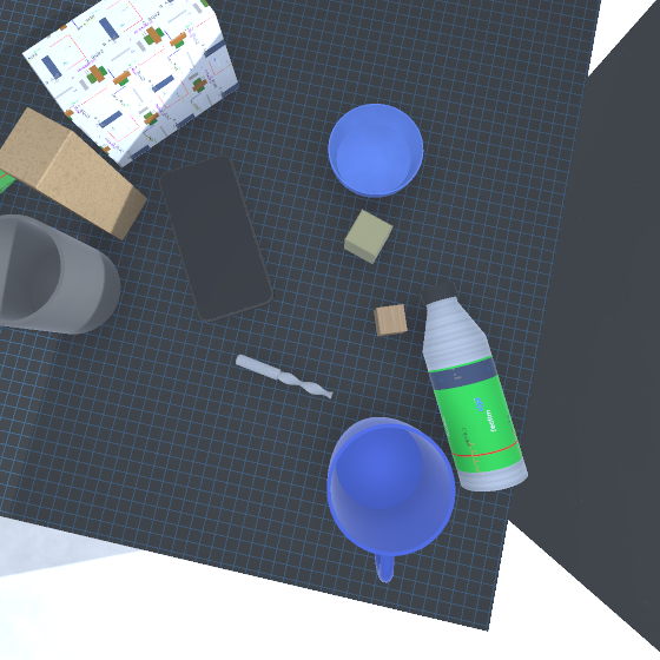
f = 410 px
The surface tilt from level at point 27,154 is 0 degrees.
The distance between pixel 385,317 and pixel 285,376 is 0.103 metres.
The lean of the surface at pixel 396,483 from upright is 90 degrees.
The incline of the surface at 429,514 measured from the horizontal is 88 degrees.
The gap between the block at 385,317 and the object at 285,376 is 0.065 metres.
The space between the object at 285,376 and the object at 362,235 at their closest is 0.122 metres.
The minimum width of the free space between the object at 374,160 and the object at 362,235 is 0.018 metres.
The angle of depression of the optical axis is 85 degrees.
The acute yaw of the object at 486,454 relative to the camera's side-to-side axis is 75 degrees.
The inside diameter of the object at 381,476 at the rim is 0.085 metres.
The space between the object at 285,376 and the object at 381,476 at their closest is 0.030 metres.
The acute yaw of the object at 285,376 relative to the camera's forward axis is 66 degrees.
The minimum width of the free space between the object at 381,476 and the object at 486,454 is 0.017 metres.
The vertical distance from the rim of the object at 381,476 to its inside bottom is 0.074 metres.
